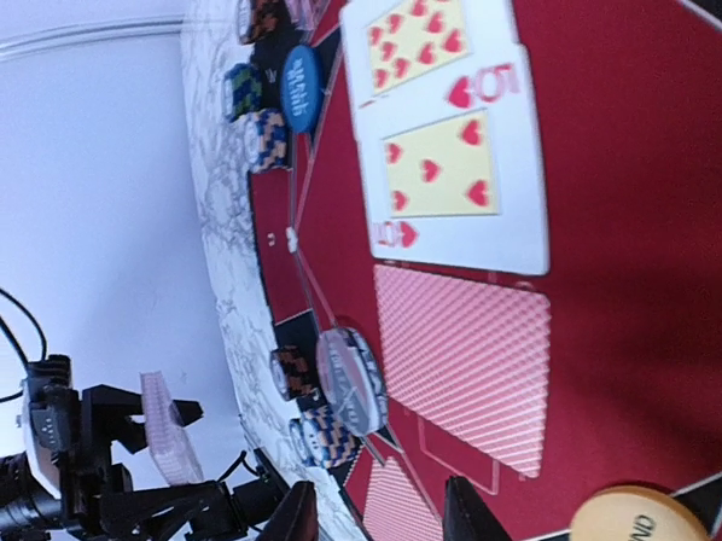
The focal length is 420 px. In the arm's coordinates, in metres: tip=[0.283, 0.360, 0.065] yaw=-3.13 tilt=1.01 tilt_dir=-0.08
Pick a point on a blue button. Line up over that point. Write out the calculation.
Blue button: pixel (302, 75)
Where the gripper would land: (526, 417)
Offset right in the image ≈ -0.152 m
Offset up in the image ≈ 0.114 m
Image right, in the arm's axes = (cos(yaw), sin(yaw)) = (cos(-3.13), sin(-3.13)) = (-1.000, -0.012)
Image up, in the arm's axes = (-sin(yaw), cos(yaw)) = (0.012, -1.000)
Move = offset right * image right + offset up * image up = -0.152 * (-1.000, -0.012) + 0.114 * (0.012, -1.000) = (0.153, -0.112) m
New position = tip + move = (0.283, 0.360) + (0.153, -0.112) = (0.436, 0.248) m
Distance to move = sqrt(0.153^2 + (-0.112)^2) = 0.190 m
Lined up to begin with (within 0.02 m)? 0.190 >= 0.02, so no
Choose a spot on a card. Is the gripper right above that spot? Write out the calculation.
Card: pixel (481, 222)
Where the gripper would land: (526, 417)
Offset right in the image ≈ -0.028 m
Offset up in the image ≈ 0.055 m
Image right, in the arm's axes = (cos(yaw), sin(yaw)) = (cos(-3.13), sin(-3.13)) = (-1.000, -0.012)
Image up, in the arm's axes = (-sin(yaw), cos(yaw)) = (0.012, -1.000)
Move = offset right * image right + offset up * image up = -0.028 * (-1.000, -0.012) + 0.055 * (0.012, -1.000) = (0.029, -0.055) m
New position = tip + move = (0.283, 0.360) + (0.029, -0.055) = (0.312, 0.305) m
Distance to move = sqrt(0.029^2 + (-0.055)^2) = 0.062 m
Lined up (within 0.02 m)? 0.062 >= 0.02, so no
